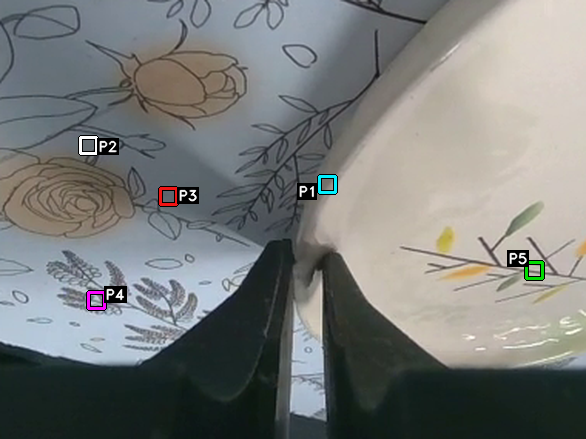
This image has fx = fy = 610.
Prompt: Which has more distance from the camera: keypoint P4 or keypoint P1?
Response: keypoint P4

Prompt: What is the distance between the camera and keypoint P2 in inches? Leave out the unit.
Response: 4.4

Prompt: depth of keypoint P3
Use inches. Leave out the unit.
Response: 5.1

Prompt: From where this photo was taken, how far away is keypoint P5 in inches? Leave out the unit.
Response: 7.2

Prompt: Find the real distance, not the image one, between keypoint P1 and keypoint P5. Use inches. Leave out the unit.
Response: 3.5

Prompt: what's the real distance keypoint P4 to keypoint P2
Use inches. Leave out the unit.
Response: 2.4

